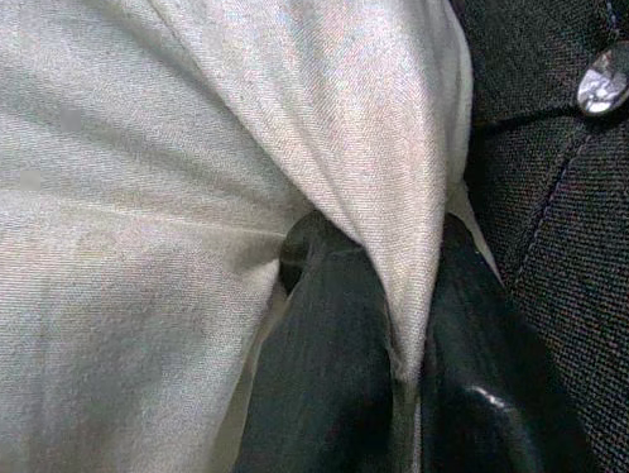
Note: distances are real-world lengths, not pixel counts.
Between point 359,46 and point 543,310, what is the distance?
0.203 feet

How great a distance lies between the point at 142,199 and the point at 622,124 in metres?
0.088

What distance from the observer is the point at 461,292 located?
62 mm

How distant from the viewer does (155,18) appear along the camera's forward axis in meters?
0.088

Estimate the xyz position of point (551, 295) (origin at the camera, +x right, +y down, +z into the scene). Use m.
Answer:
(0.046, 0.011, 0.098)

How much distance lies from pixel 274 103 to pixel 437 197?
0.029 metres

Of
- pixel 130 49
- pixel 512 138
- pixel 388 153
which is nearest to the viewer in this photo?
pixel 388 153

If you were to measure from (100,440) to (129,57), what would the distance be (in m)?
0.062

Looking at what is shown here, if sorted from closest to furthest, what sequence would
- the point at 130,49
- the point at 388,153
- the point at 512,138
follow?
the point at 388,153 < the point at 130,49 < the point at 512,138

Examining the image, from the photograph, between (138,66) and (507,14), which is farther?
(507,14)

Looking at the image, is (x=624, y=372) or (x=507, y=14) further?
(x=507, y=14)

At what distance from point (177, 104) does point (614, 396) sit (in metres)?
0.090

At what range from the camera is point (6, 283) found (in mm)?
74

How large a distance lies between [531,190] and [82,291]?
0.087 m

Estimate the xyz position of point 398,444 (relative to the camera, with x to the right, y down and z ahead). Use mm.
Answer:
(11, 26, 66)

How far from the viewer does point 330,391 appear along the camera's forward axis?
0.057m

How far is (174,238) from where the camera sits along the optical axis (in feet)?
0.276

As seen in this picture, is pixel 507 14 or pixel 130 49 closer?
pixel 130 49

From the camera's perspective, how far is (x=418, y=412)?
6.5cm

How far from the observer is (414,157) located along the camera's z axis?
0.227 ft

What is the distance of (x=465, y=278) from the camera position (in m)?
0.063

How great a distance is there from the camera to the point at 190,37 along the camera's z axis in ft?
0.271

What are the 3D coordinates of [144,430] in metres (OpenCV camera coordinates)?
(-0.024, 0.027, 0.076)
